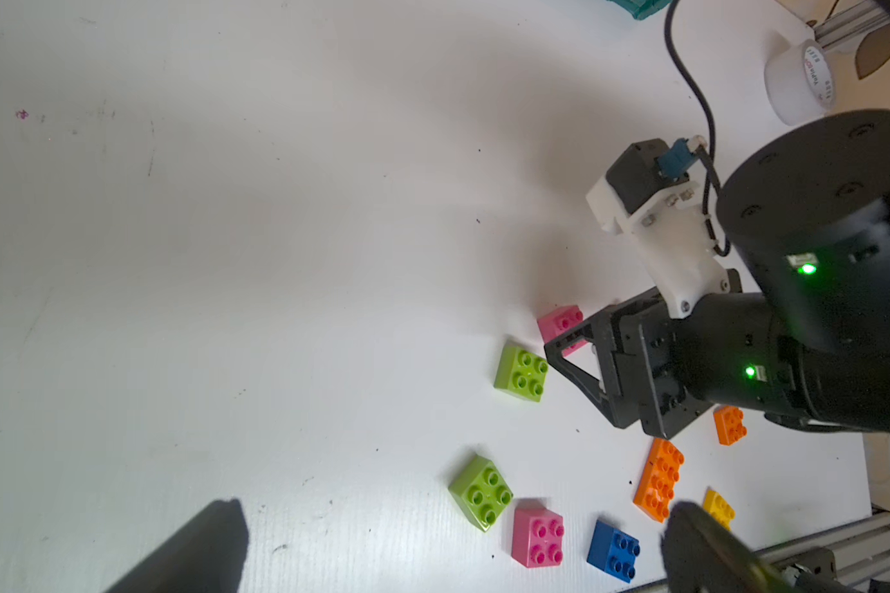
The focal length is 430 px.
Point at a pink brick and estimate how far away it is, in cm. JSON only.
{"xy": [535, 523], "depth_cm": 31.1}
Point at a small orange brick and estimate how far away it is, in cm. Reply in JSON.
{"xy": [656, 491], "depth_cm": 38.3}
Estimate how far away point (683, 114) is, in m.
0.495
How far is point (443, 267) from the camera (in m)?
0.322
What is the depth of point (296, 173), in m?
0.280
